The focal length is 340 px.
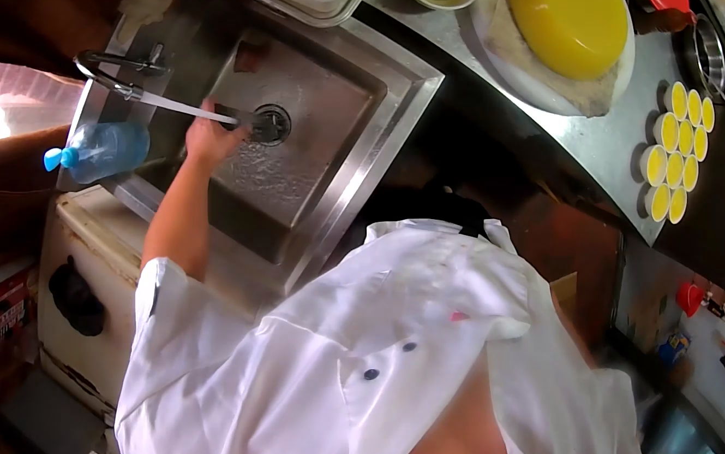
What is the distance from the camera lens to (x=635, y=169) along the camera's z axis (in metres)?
0.708

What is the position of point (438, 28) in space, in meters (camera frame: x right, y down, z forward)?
(0.161, -0.387, 0.570)

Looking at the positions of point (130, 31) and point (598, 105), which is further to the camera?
point (598, 105)

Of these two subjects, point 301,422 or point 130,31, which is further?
point 130,31

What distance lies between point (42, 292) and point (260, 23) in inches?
36.92

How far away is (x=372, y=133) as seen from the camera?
642mm

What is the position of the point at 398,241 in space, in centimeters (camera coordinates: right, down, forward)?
(4.9, 2.0, 44.9)

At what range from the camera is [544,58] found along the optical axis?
1.727 ft

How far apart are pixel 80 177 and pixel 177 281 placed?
1.179 ft

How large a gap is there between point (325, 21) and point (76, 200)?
2.237 feet

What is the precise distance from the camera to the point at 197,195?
0.483 m

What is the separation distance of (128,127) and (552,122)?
36.53 inches

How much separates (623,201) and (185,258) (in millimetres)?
1066

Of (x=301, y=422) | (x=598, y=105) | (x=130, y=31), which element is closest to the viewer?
(x=301, y=422)

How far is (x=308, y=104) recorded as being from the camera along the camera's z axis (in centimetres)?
85.5

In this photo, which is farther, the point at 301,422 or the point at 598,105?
the point at 598,105

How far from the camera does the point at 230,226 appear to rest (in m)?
0.945

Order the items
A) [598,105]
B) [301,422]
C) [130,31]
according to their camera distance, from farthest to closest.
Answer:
[598,105], [130,31], [301,422]

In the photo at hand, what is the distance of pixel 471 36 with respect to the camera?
0.585 m

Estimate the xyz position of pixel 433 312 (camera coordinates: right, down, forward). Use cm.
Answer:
(7.2, 8.7, 32.8)

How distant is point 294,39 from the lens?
0.775m

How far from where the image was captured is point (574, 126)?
66.3 centimetres

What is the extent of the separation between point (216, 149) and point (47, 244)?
50.9 cm
